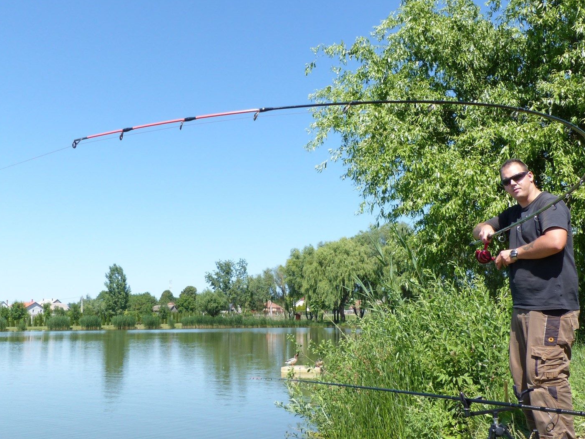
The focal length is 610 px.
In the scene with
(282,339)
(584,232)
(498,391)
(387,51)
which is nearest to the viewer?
(498,391)

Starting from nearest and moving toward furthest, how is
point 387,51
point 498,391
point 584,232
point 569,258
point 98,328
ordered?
point 569,258, point 498,391, point 584,232, point 387,51, point 98,328

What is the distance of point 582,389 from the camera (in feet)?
18.7

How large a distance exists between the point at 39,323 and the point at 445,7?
175 ft

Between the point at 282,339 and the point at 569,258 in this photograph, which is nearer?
the point at 569,258

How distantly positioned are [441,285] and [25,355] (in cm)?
2282

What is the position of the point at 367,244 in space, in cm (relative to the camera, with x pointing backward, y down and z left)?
(-4464, 180, -548)

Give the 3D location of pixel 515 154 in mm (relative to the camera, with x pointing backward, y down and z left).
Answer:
(-11117, -1170, -4050)

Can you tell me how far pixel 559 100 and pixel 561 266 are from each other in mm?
8138

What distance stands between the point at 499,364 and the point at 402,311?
1.49m

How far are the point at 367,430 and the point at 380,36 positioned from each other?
33.7 feet

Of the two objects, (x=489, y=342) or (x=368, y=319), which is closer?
(x=489, y=342)

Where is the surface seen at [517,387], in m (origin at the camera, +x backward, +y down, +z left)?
(-4.28, 1.18, -1.57)

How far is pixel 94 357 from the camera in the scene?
23.9 meters

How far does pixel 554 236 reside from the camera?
3847 millimetres

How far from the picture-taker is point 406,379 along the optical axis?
6192 millimetres

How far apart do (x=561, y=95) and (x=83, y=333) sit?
1730 inches

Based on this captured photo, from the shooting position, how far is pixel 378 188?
13.8 meters

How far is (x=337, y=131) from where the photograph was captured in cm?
1491

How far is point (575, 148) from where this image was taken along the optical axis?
1106cm

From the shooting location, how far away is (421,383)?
6.09 metres

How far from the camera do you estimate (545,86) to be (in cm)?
1117

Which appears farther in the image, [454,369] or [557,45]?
[557,45]
